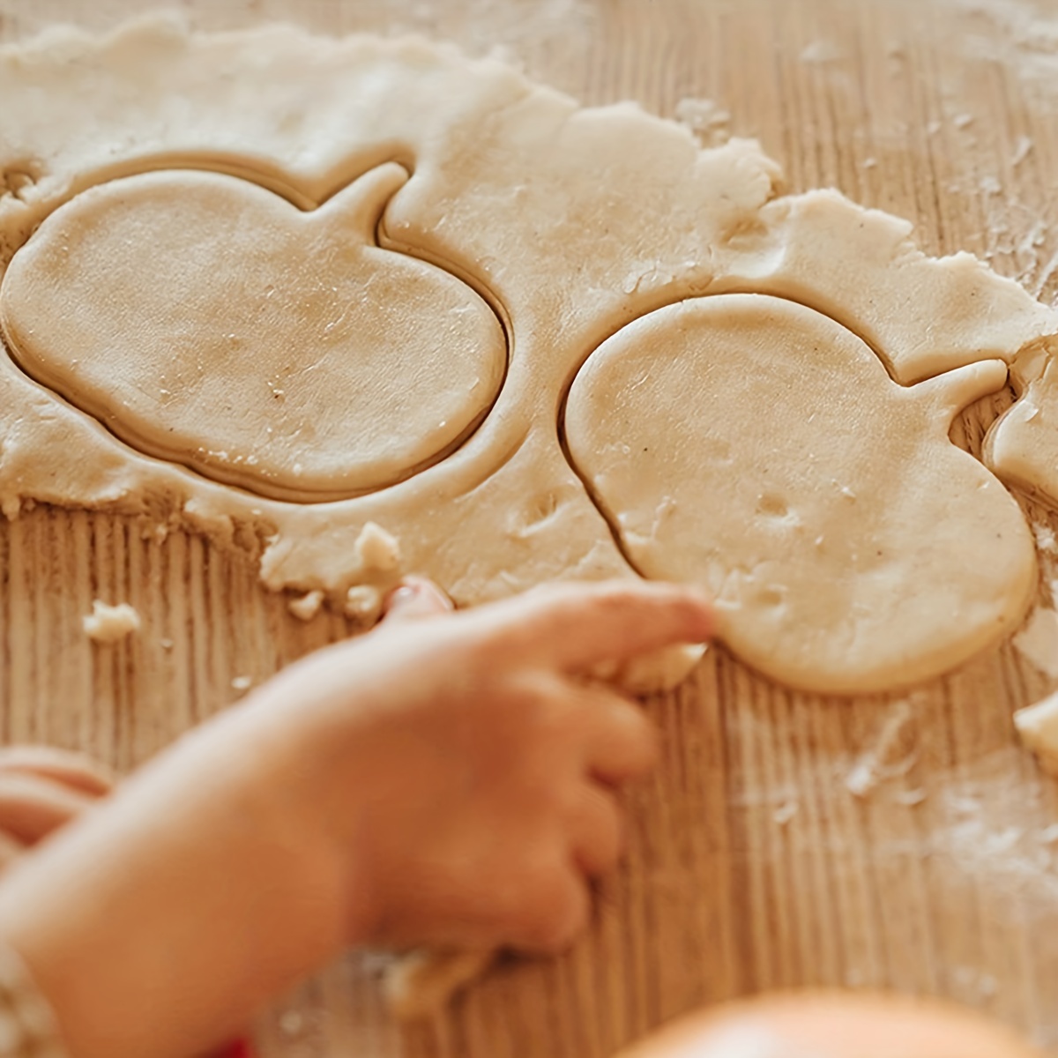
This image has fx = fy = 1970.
Query: How long is the pumpkin-shaped dough cutout seen at (803,491) in reality?
Result: 80 mm
